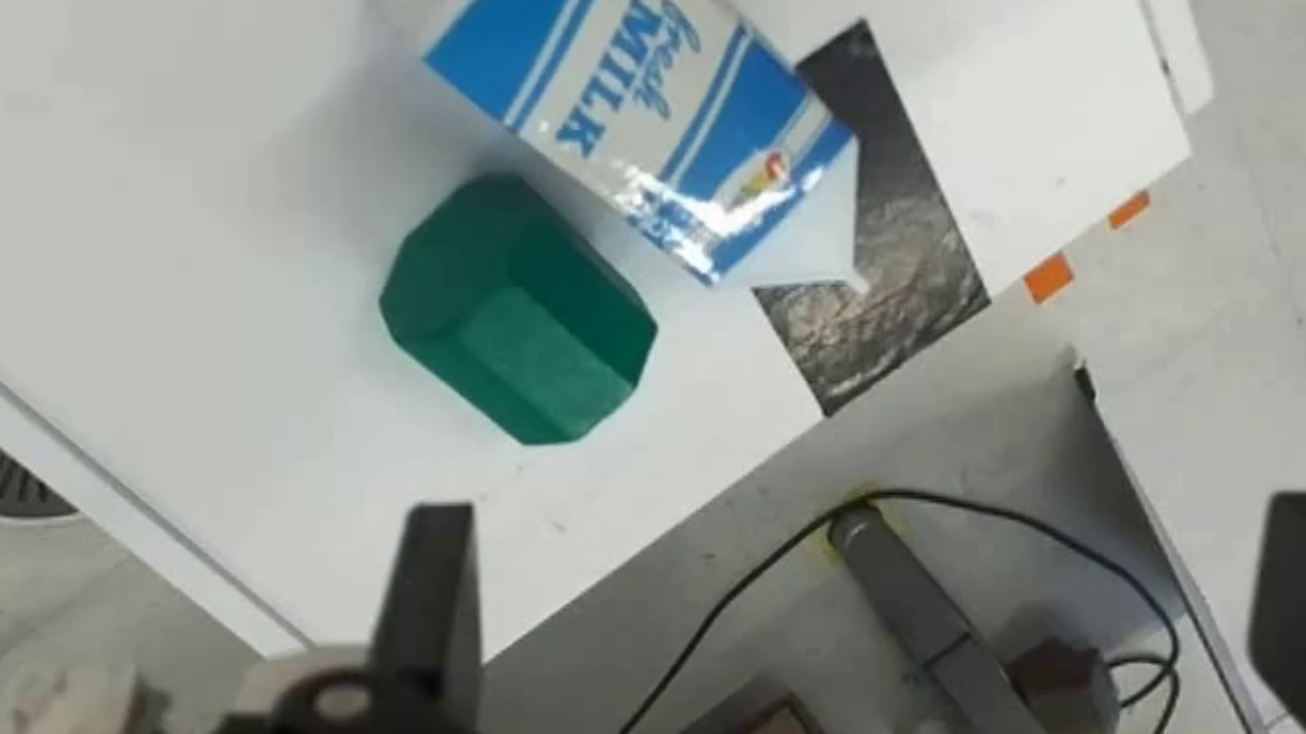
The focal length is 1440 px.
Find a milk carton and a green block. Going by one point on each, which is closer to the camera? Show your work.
Milk carton: at (637, 73), depth ≈ 23.1 cm
Green block: at (517, 314), depth ≈ 25.7 cm
Comparison: 23.1 < 25.7
Answer: milk carton
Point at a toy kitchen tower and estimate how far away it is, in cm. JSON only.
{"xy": [8, 81], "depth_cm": 24.8}
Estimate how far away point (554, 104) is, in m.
0.229
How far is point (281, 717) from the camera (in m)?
0.110
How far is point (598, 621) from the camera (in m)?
1.498
